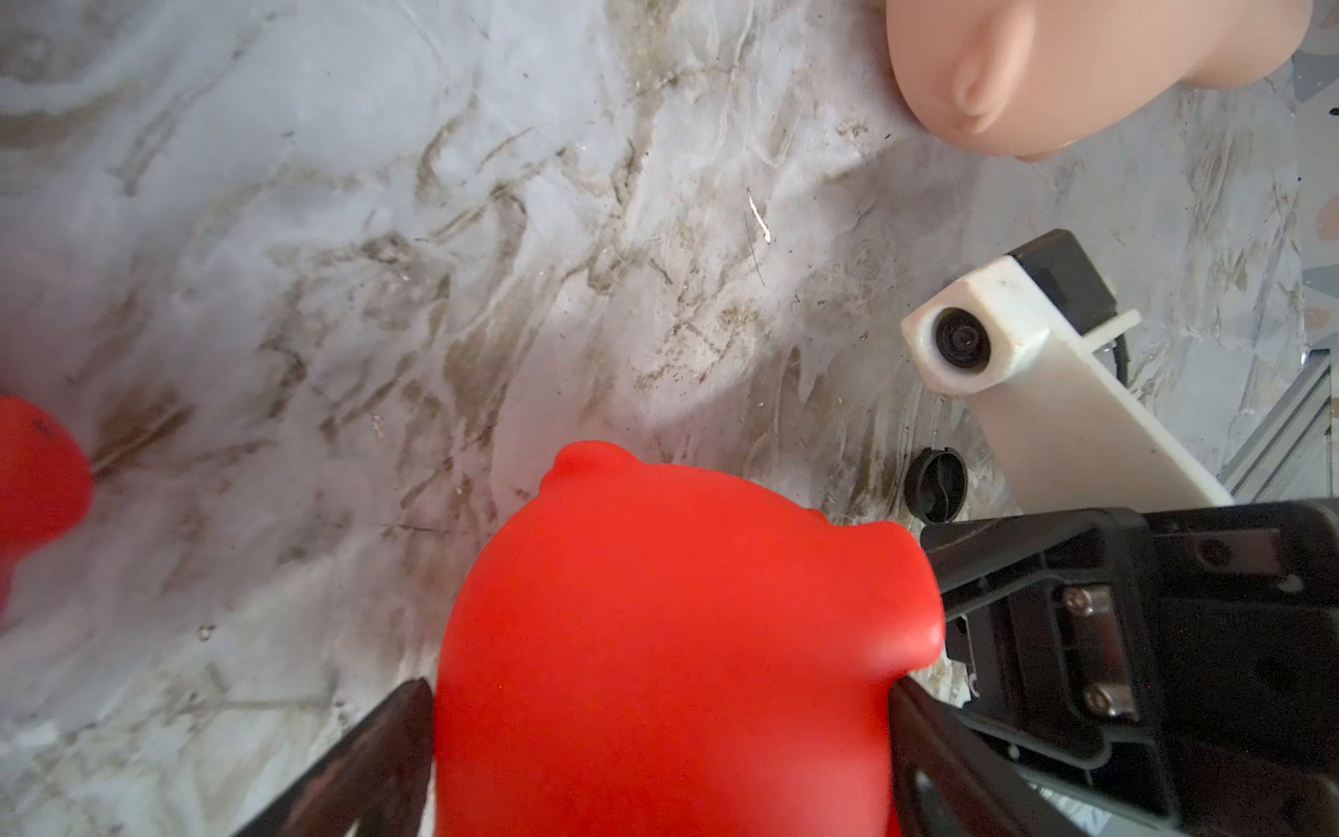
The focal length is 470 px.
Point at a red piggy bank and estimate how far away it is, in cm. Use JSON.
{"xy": [685, 635], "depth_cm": 8.1}
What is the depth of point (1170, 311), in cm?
30.4
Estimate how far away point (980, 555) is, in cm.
12.1
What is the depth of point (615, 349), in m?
0.158
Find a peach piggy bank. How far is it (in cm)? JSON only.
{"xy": [1015, 74], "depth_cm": 13.9}
